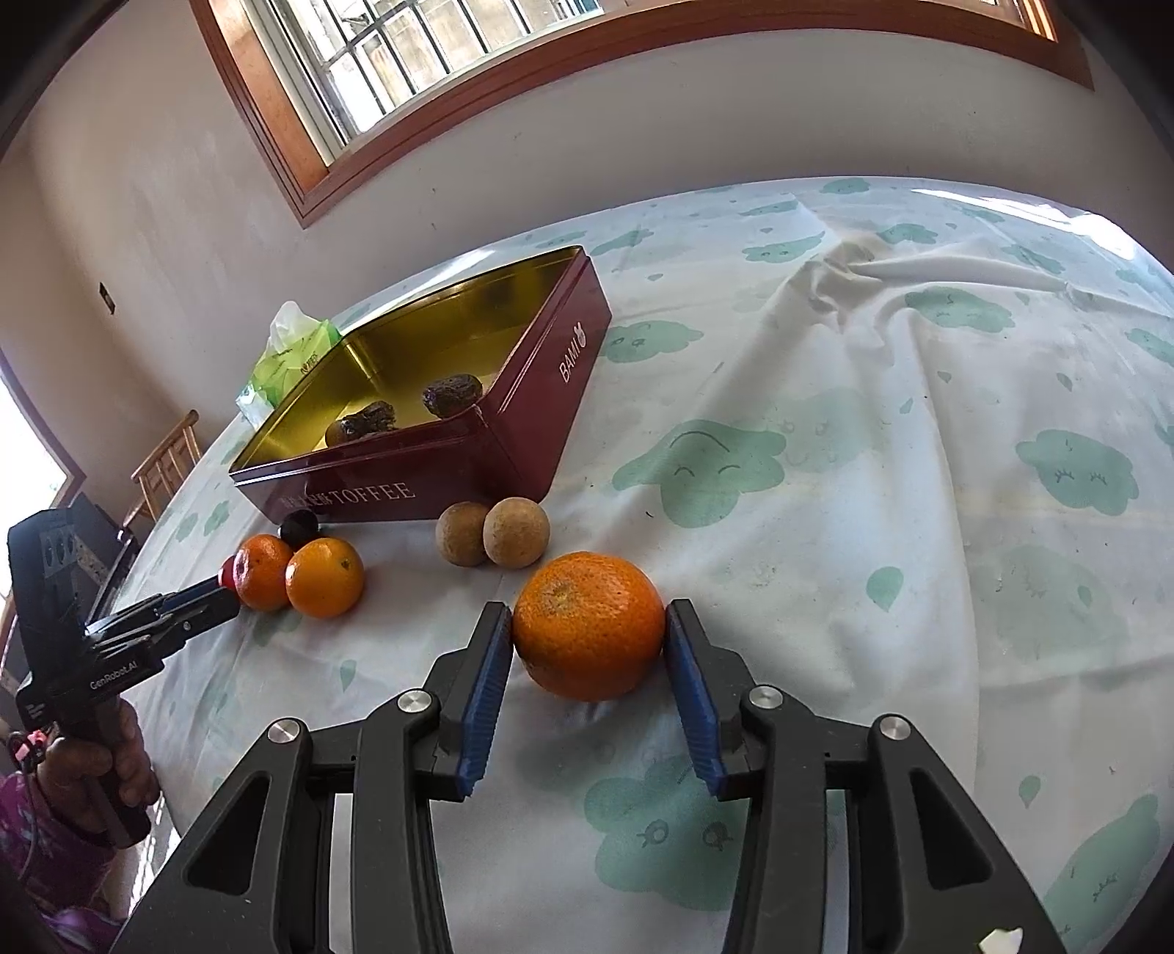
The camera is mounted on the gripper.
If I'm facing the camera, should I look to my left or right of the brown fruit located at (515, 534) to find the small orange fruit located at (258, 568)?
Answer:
right
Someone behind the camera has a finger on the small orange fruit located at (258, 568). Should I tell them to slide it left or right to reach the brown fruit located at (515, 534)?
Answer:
right
